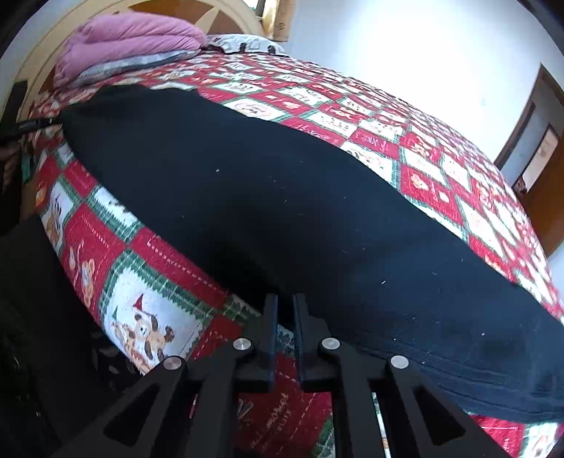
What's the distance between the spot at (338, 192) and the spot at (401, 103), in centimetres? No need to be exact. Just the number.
112

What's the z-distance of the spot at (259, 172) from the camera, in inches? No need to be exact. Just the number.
7

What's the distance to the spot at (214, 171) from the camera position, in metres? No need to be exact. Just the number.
0.18

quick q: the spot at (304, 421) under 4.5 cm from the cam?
no

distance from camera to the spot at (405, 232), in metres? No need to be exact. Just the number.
0.16

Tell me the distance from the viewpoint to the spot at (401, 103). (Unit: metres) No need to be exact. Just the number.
0.91

